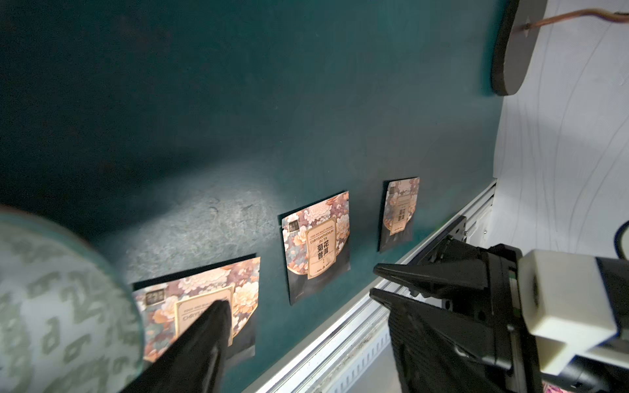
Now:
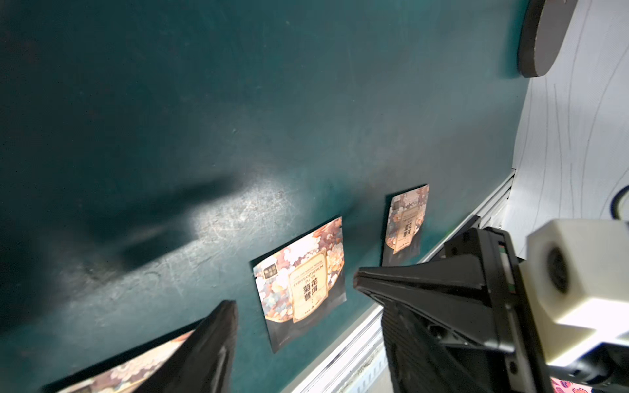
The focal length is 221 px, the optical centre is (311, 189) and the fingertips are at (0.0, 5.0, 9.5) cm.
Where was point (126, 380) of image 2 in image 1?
[187, 292]
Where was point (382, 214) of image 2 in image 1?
[380, 196]
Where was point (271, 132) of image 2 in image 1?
[298, 111]
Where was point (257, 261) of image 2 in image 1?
[284, 215]
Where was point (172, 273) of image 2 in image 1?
[225, 211]
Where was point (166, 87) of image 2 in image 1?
[238, 71]
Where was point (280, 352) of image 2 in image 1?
[296, 305]
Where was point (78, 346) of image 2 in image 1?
[159, 257]
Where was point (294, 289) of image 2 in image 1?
[310, 245]
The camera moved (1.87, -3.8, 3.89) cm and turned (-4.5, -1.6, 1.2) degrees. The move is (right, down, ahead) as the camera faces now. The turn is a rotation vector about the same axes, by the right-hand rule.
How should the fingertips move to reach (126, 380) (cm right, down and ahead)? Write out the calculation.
Same point in image 1: (187, 292)
Lens distortion: small
Without the rotation = (187, 292) rotated by (4.5, 1.6, -1.2) degrees = (201, 273)
Parallax in y = 273 - 380 = -107 px
Pixels from centre = 273 - 189 = 84 px
Depth = (focal length * move down - pixels from centre * move ahead) / parallax = (221 * (-3.8) - 84 * 3.89) / (-107) = (-839.8 - 326.76) / (-107) = -1166.56 / (-107) = 10.9 cm
Right of the camera: about -9.1 cm
Down from the camera: about 8.8 cm
From the fingertips = (right, down, depth) - fingertips = (-9.1, 8.8, 10.9) - (0.0, 5.0, 9.5) = (-9.1, 3.8, 1.4) cm
Is that point where the fingertips would close? no
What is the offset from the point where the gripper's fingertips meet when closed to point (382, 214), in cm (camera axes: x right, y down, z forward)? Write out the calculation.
Same point in image 1: (380, 196)
Lens distortion: small
Without the rotation = (380, 196) rotated by (4.5, 1.6, -1.2) degrees = (387, 177)
Parallax in y = 177 - 214 = -37 px
Pixels from centre = 177 - 189 = -12 px
Depth = (focal length * move down - pixels from centre * move ahead) / parallax = (221 * (-3.8) - (-12) * 3.89) / (-37) = (-839.8 - (-46.68)) / (-37) = -793.12 / (-37) = 21.4 cm
Right of the camera = (x - centre x) * depth / focal length = (382 - 311) * 21.4 / 221 = 6.9 cm
Down from the camera = (y - centre y) * depth / focal length = (214 - 189) * 21.4 / 221 = 2.4 cm
From the fingertips = (right, down, depth) - fingertips = (6.9, 2.4, 21.4) - (0.0, 5.0, 9.5) = (6.9, -2.6, 11.9) cm
Is that point where the fingertips would close? no
